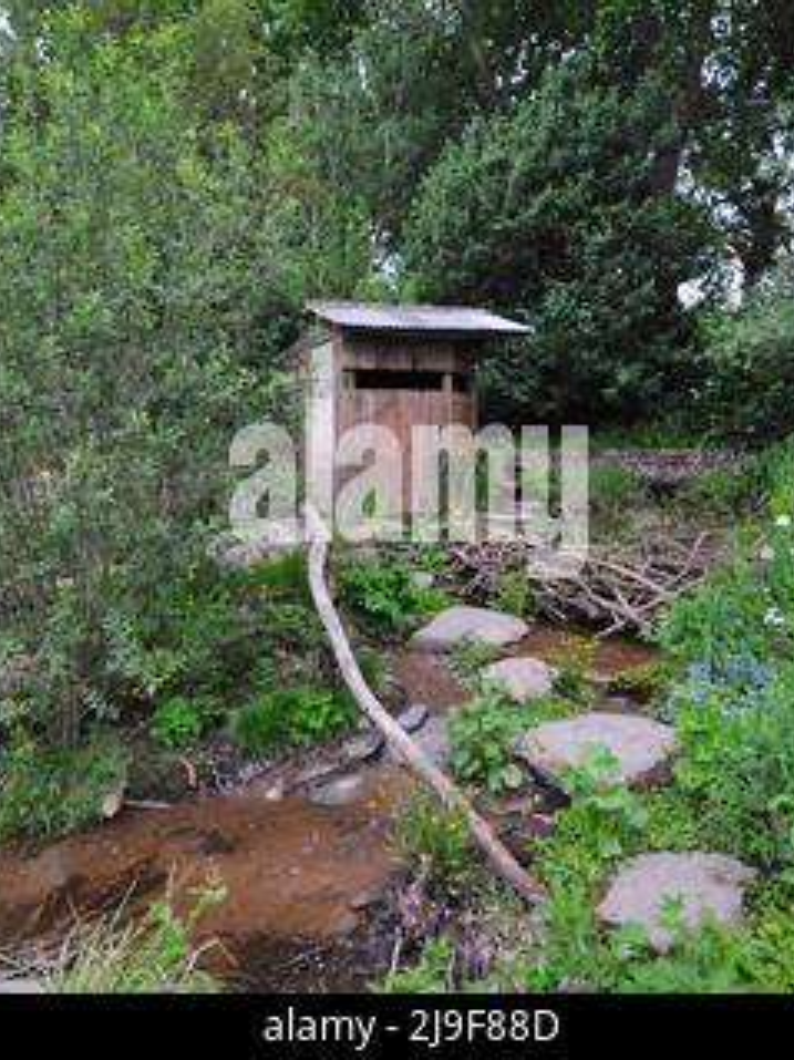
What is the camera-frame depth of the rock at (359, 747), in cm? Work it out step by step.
Opposite edges: (341, 755), (382, 738)
True size parallel to the image plane ≈ 25.7 cm
Size in pixels = √((382 - 341)² + (755 - 738)²) = 44 px
Focal length ≈ 760 px
Distance from the camera = focal length · true size / size in pixels = 760 · 25.7 / 44 = 443.9 cm
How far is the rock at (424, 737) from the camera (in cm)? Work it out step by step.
Opposite edges: (387, 747), (450, 747)
True size parallel to the image plane ≈ 35.3 cm
Size in pixels = 450 - 387 = 63 px
Distance from the camera = focal length · true size / size in pixels = 760 · 35.3 / 63 = 425.8 cm
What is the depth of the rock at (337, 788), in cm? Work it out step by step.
Opposite edges: (308, 798), (367, 776)
True size parallel to the image plane ≈ 33.3 cm
Size in pixels = √((367 - 308)² + (798 - 776)²) = 63 px
Distance from the camera = focal length · true size / size in pixels = 760 · 33.3 / 63 = 401.7 cm
